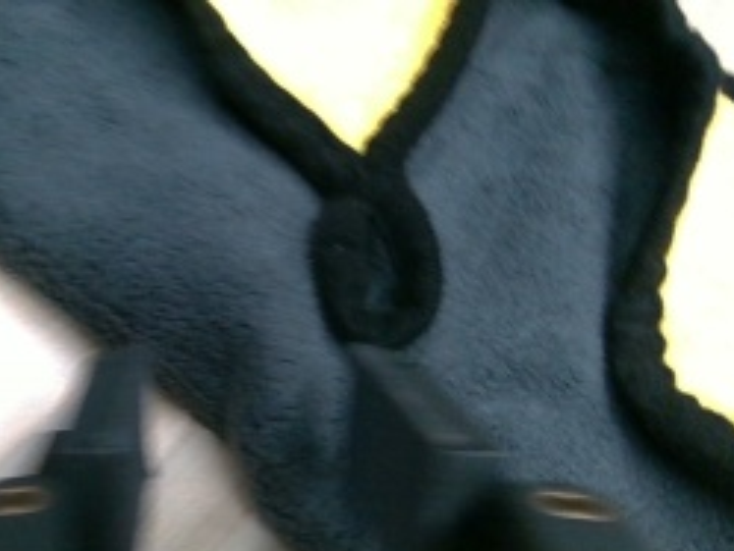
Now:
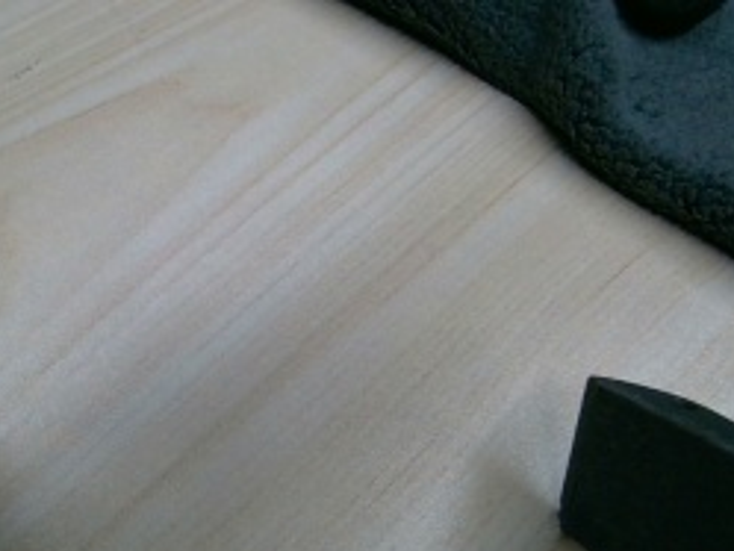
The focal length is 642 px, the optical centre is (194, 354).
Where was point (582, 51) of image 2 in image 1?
[274, 409]
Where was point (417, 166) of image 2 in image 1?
hidden
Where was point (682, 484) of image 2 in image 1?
on the gripper
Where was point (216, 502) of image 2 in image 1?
out of view
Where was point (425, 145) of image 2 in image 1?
hidden
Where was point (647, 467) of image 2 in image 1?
on the gripper
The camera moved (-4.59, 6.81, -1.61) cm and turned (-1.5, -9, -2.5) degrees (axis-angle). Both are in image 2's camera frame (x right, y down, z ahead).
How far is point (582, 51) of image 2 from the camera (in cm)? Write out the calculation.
Match in image 1: (274, 409)
Lens distortion: small
With the camera's turn undone = (274, 409) rotated by (1.5, 9, 2.5) degrees = (377, 399)
Disparity in y = 399 - 51 = 348 px
Pixels from centre = 399 - 354 = 45 px
Depth = (focal length * move down - pixels from centre * move ahead) / disparity = (642 * 6.81 - 45 * (-1.61)) / 348 = (4372.02 - (-72.45)) / 348 = 4444.47 / 348 = 12.8 cm
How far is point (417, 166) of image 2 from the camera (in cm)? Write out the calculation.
Match in image 1: hidden, so can't triangulate
Depth ~ 12.9 cm
